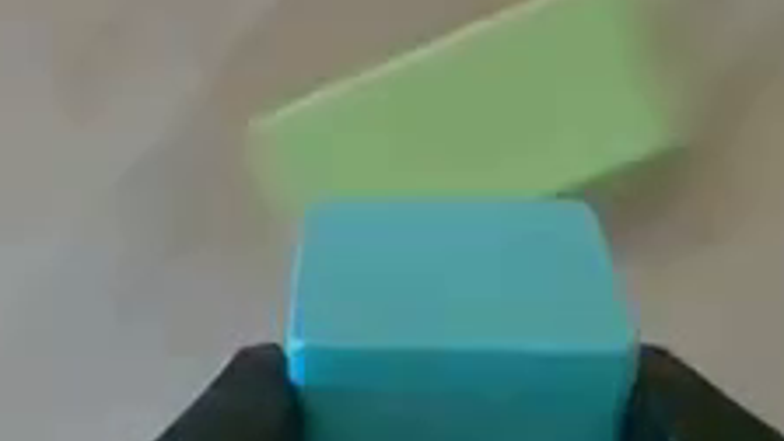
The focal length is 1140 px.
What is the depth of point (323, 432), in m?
0.097
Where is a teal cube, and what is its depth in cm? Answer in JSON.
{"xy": [463, 407], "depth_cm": 9.5}
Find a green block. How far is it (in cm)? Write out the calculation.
Pixel: (477, 92)
Opposite edges: (285, 207), (653, 51)
Size in the image = sqrt((653 - 285)**2 + (207 - 51)**2) = 400 px
Physical size ~ 6.3 cm
Depth = focal length * physical size / size in the image = 1140 * 6.3 / 400 = 18.0 cm
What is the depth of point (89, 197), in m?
0.195
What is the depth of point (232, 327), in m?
0.198
